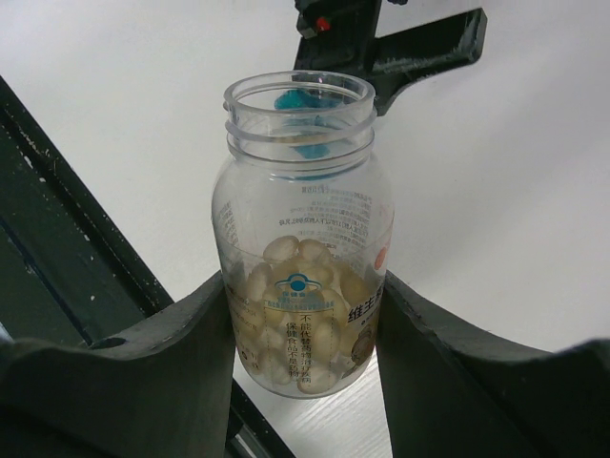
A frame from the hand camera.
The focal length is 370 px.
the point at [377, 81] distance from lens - 19.9 cm.
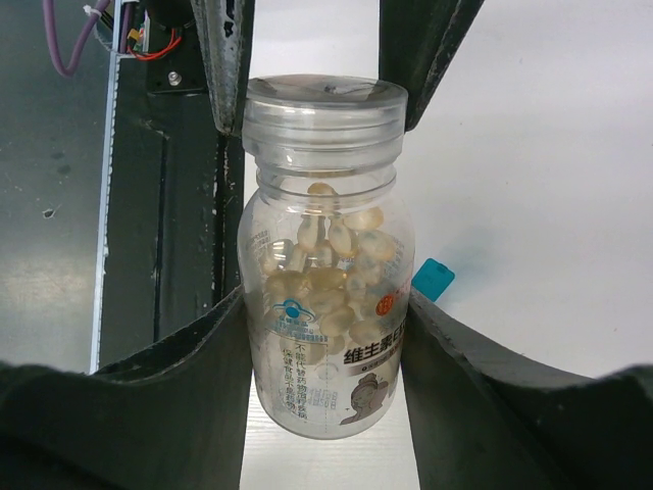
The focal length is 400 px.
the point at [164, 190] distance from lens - 42.2 cm.
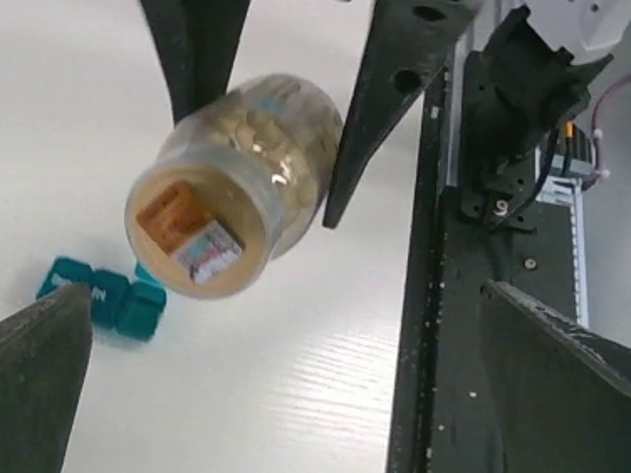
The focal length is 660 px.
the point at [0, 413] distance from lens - 10.2 cm.
